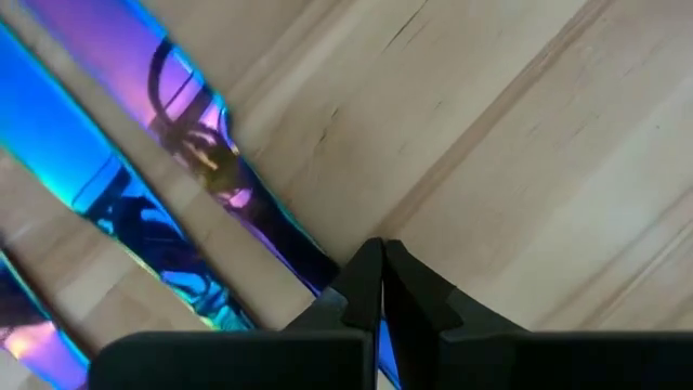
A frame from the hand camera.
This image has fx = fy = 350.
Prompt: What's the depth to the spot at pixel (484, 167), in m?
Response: That's 0.097m.

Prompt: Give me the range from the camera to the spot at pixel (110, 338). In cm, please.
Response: Depth: 9.1cm.

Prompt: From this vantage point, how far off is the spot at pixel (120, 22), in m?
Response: The depth is 0.077m.

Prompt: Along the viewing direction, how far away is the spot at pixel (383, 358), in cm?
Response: Roughly 10.3cm from the viewpoint.

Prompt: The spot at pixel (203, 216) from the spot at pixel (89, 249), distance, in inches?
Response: I get 1.1in.

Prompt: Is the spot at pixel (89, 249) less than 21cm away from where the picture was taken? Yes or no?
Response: Yes.

